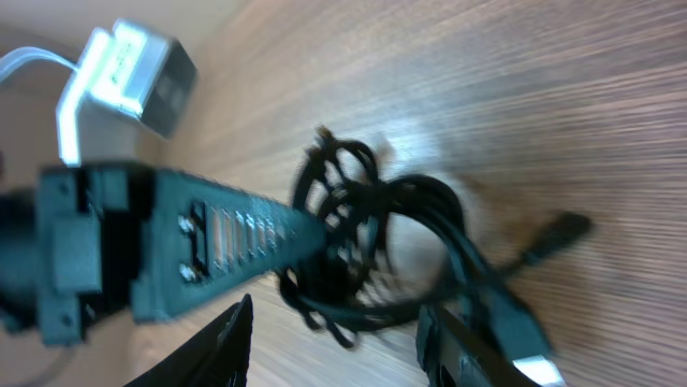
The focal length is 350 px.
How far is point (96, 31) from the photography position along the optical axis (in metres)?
0.637

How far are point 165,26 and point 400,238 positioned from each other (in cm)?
60.0

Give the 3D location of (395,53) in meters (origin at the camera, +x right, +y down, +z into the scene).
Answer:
(0.043, -0.109, 0.272)

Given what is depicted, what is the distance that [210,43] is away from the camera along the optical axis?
626 millimetres

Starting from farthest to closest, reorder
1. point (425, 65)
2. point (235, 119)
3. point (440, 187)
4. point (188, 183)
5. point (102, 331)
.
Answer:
point (102, 331)
point (235, 119)
point (425, 65)
point (440, 187)
point (188, 183)

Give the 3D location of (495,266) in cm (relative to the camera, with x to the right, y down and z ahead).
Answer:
(8.6, 4.1, 19.2)

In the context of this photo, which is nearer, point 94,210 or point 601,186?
point 94,210

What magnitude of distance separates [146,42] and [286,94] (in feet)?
0.831

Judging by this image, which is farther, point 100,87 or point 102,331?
point 102,331

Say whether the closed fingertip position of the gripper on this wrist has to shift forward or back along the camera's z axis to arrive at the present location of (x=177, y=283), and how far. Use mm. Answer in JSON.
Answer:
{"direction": "forward", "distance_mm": 47}

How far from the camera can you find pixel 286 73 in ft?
1.315

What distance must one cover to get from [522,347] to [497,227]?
0.203 feet

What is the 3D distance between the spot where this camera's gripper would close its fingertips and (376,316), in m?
0.086

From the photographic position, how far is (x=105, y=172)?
12.8 centimetres

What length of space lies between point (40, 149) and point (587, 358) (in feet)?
2.925

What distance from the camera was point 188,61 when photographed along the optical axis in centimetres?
16.7

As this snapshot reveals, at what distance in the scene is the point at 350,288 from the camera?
7.21 inches

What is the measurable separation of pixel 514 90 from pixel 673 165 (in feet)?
0.266

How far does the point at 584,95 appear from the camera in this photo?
17.0cm

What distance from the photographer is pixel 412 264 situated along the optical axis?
0.234 m

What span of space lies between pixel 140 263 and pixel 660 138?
0.224 meters

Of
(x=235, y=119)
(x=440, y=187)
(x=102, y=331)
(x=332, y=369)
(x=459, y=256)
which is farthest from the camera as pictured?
(x=102, y=331)

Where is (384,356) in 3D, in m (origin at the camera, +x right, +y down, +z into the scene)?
(0.031, 0.114, 0.241)

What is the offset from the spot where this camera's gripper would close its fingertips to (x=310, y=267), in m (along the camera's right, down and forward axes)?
(-0.014, 0.002, 0.078)

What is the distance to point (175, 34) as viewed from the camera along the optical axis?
633 millimetres

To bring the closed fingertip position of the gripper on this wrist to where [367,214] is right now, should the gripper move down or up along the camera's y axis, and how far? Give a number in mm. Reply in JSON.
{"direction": "up", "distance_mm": 23}

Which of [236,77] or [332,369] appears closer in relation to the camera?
[332,369]
